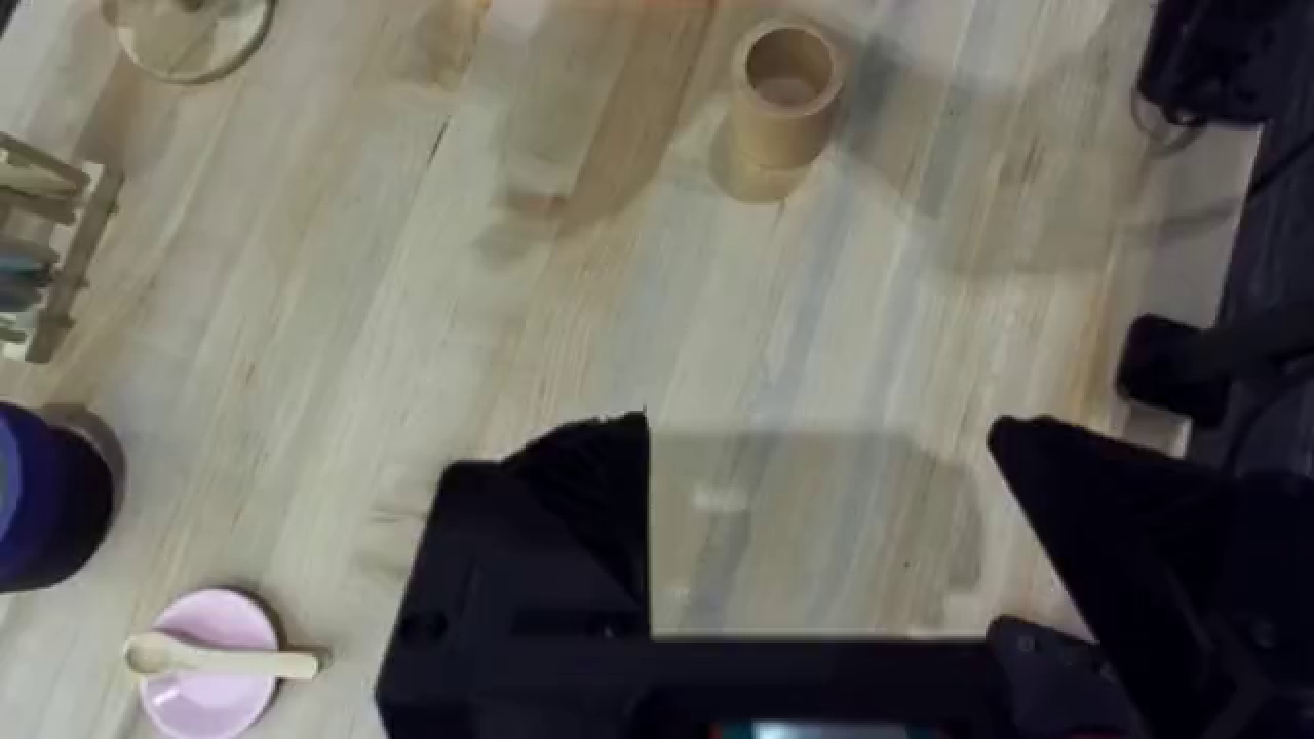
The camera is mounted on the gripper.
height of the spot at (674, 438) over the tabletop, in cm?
0.0
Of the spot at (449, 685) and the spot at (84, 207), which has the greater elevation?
spot at (449, 685)
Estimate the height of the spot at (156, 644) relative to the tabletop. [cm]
1.9
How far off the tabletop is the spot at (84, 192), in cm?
1.6
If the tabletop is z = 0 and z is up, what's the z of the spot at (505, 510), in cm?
31.6
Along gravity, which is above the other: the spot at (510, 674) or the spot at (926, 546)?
spot at (510, 674)
